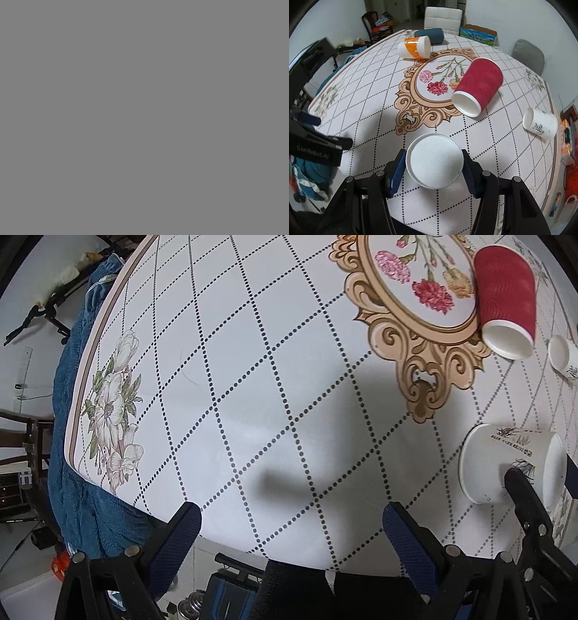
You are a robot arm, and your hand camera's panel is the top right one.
- Is the orange-banded cup at 415,47 less than 50 cm from the camera?
- yep
- Does the white paper cup at 434,159 lie farther from the camera than the table at 361,90?
- nope
- Distance to point 435,31 exceeds distance to point 423,101 by how much? Use a full sentence.
- The distance from the camera to point 435,31 exceeds that to point 423,101 by 8.1 cm.
- Distance between the table at 361,90 and the orange-banded cup at 415,47 please
Use a full sentence.
- Going straight from the table at 361,90 to the orange-banded cup at 415,47 covers 19.7 cm.
- distance from camera to point 479,41? Use a full sentence.
- From the viewpoint of this photo, point 479,41 is 77.2 cm away.
